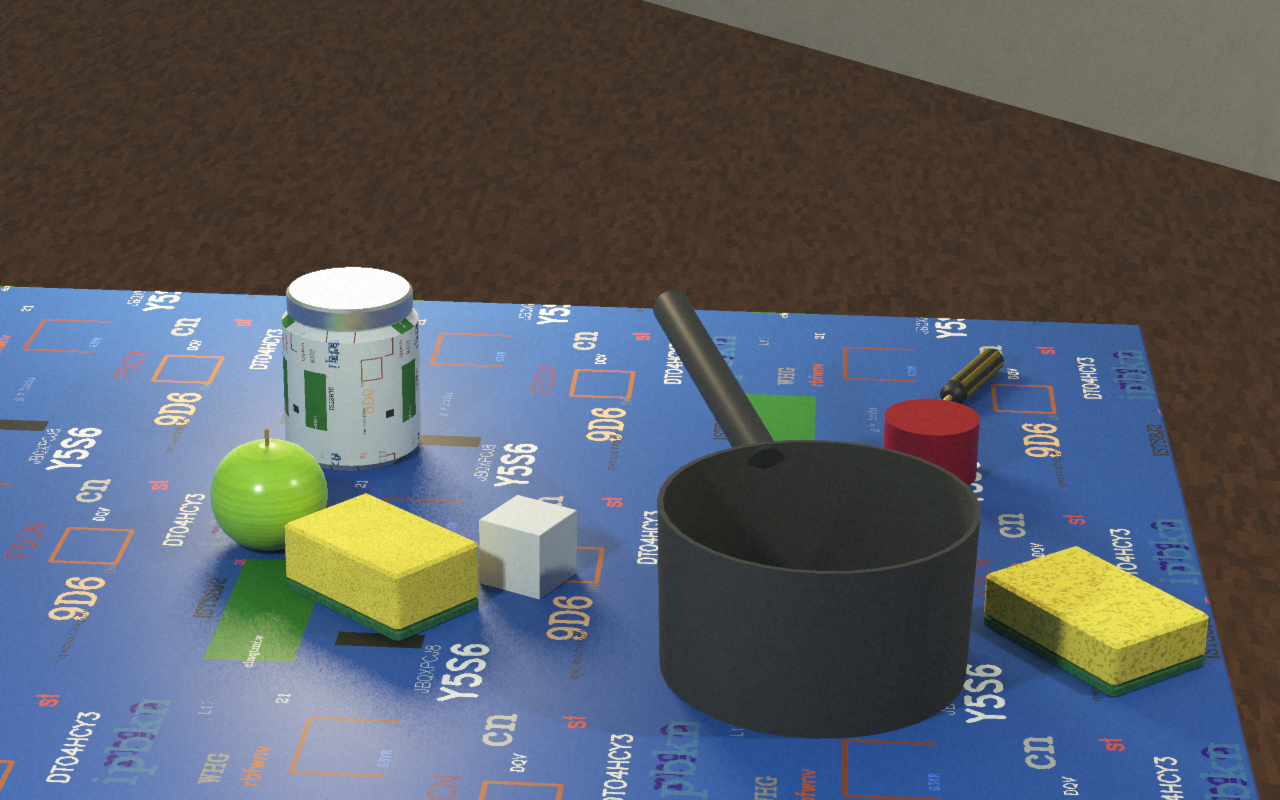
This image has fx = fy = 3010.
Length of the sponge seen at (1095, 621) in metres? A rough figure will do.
0.1m.
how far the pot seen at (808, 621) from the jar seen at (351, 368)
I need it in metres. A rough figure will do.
0.4m.
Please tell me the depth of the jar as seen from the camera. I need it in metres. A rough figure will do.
1.8m.
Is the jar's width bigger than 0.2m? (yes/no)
No.
